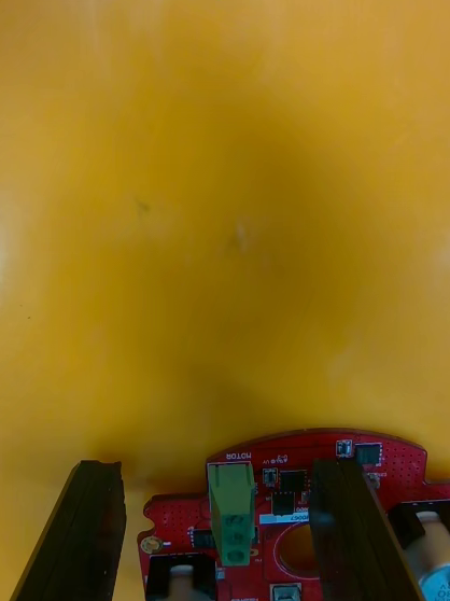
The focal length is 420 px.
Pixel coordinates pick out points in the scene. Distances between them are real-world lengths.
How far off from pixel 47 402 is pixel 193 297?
1.67 inches

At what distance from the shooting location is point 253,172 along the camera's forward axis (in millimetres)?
72

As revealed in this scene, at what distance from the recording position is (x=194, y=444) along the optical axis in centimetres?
10.3

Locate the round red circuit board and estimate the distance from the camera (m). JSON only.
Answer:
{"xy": [388, 471], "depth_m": 0.106}

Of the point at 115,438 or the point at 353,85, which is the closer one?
the point at 353,85

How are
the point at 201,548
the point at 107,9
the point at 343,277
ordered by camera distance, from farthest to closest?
1. the point at 201,548
2. the point at 343,277
3. the point at 107,9

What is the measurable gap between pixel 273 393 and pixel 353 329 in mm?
23

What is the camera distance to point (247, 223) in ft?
0.252

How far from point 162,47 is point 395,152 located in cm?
4.2

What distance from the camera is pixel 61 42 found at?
0.061 meters

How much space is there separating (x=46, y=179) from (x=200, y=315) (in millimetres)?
38

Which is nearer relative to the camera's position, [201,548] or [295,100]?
[295,100]

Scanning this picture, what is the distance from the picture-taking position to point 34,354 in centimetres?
8.9

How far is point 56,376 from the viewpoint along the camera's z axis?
0.092m

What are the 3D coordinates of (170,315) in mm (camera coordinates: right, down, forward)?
(-11, 3, 86)

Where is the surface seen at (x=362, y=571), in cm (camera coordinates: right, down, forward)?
(2.3, 4.6, 7.4)

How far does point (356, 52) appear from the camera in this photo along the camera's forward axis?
6.3 centimetres

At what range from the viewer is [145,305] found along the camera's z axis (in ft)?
0.277
